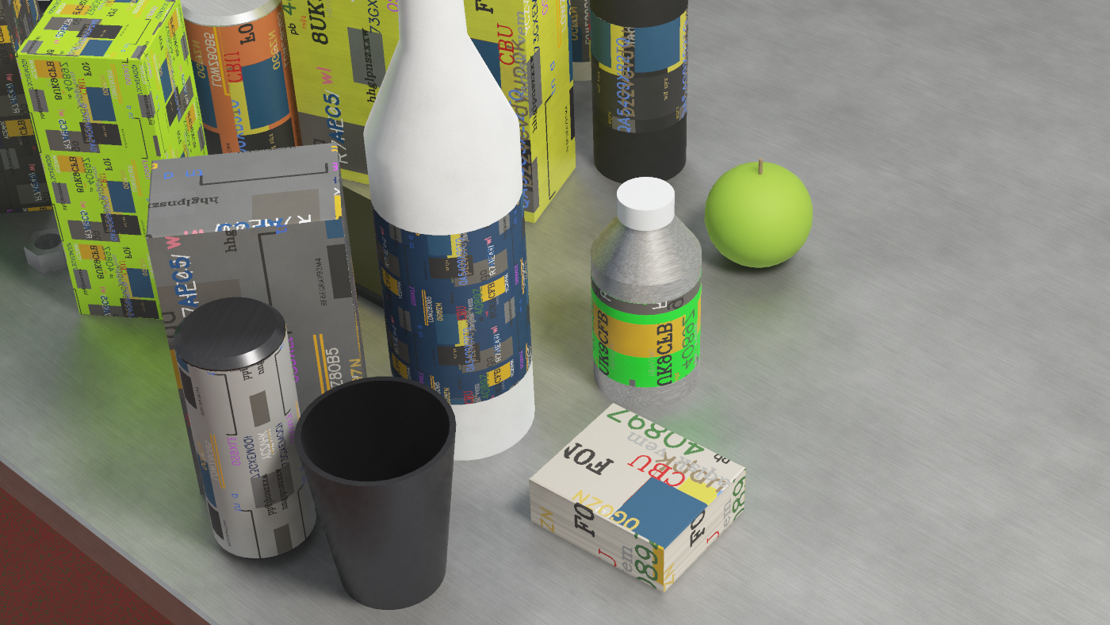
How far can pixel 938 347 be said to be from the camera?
3.476 ft

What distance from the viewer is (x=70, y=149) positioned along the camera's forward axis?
1.032 meters

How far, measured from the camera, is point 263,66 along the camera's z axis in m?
1.159

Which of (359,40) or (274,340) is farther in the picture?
(359,40)

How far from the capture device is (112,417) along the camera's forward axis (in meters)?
1.037

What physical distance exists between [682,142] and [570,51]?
0.097 meters

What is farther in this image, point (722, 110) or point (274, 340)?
point (722, 110)

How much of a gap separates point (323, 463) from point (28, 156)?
0.376 metres

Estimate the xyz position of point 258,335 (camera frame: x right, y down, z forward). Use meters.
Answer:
(-0.138, 0.011, 0.877)

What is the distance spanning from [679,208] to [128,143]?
0.345 m

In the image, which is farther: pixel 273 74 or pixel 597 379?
pixel 273 74

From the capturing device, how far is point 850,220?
1.156 m

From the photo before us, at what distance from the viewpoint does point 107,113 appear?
1.012m

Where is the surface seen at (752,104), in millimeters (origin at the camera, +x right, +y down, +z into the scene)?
(133, -140, 1261)

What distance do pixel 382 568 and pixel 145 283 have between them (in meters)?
0.282

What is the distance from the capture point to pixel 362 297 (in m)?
1.113

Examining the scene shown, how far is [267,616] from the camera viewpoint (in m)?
0.919
